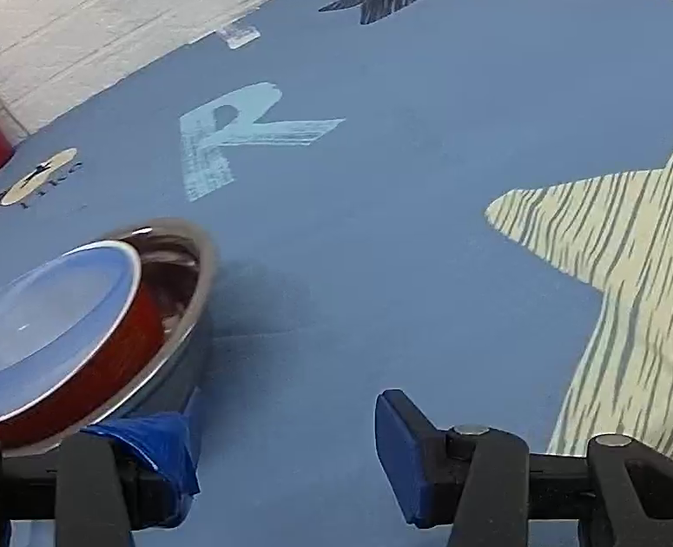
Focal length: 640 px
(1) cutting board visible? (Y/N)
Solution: N.
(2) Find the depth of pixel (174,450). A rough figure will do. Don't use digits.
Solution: One hundred five millimetres.
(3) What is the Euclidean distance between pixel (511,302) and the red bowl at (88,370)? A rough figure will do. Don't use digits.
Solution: One hundred fifty-six millimetres.
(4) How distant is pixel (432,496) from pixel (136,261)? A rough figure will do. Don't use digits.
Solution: One hundred ninety-two millimetres.
